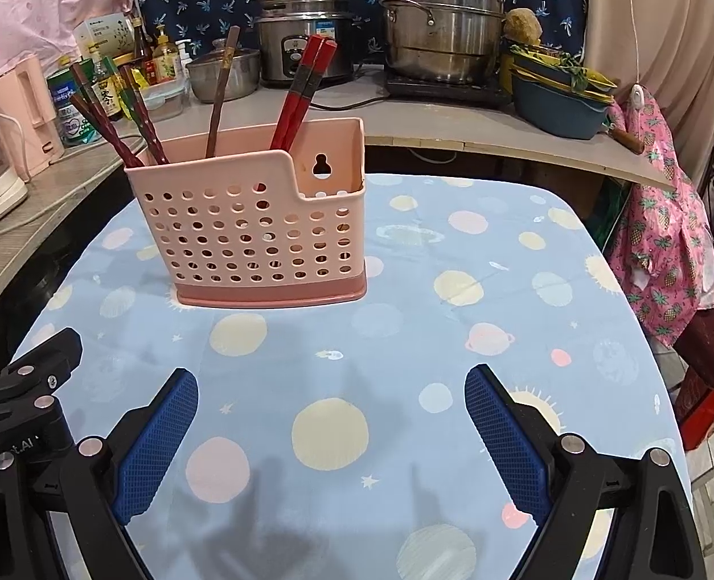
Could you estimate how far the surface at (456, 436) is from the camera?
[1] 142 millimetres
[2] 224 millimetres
[2]
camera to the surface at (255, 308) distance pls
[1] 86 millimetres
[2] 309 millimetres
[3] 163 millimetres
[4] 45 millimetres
[2]
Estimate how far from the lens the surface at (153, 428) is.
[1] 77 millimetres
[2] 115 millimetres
[1]
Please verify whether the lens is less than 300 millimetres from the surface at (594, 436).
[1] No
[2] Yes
[2]
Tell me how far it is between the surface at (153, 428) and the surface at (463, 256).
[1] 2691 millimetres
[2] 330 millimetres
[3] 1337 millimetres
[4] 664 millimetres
[2]
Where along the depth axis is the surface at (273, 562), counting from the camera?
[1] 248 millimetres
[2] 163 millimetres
[2]
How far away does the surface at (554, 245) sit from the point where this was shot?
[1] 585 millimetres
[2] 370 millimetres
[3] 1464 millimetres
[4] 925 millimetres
[2]
